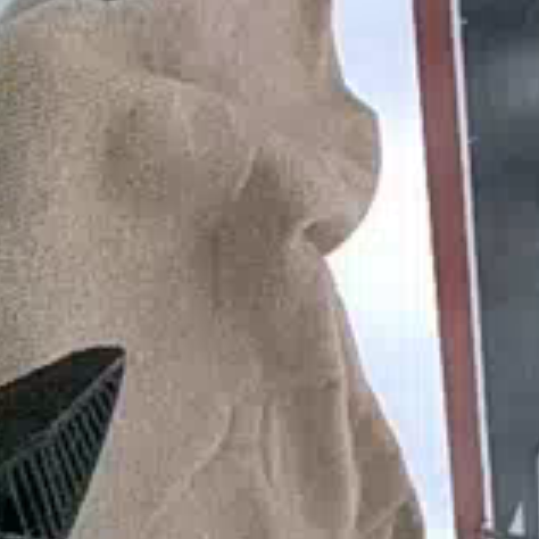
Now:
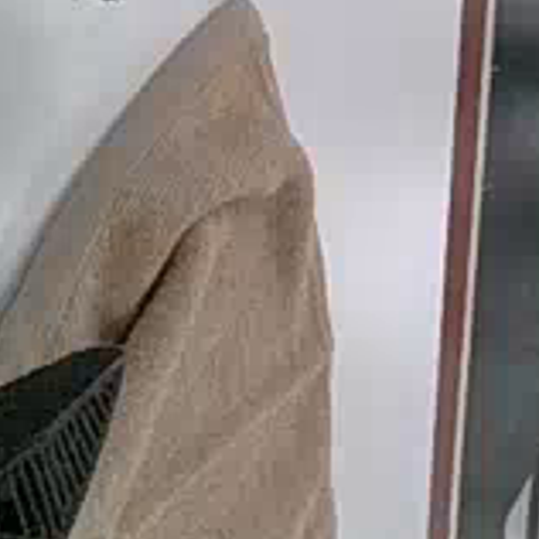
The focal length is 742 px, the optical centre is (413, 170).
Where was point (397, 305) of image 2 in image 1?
[383, 214]
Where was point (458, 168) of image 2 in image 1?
[442, 124]
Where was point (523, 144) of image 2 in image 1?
[502, 94]
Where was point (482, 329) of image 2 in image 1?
[488, 279]
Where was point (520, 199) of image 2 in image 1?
[507, 148]
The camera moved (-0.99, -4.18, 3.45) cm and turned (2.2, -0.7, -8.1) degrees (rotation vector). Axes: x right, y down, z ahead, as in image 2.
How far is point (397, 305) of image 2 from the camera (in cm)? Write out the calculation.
Match in image 1: (383, 214)
Lens distortion: small
Corrected for the turn = (383, 214) rotated by (-2.2, 0.7, 8.1) degrees = (384, 239)
Disparity in y = 239 − 305 = -66 px
Pixels from centre = 239 − 170 = 69 px
Depth = (focal length × move down − pixels from centre × move ahead) / disparity = (742 × (-4.18) − 69 × 3.45) / (-66) = (-3101.56 − 238.05) / (-66) = -3339.61 / (-66) = 50.6 cm
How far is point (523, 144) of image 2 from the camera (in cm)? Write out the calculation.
Match in image 1: (502, 94)
Lens distortion: small
Corrected for the turn = (502, 94) rotated by (-2.2, 0.7, 8.1) degrees = (519, 136)
Disparity in y = 136 − 144 = -8 px, too small to triangulate
Estimated depth ≈ 380.4 cm
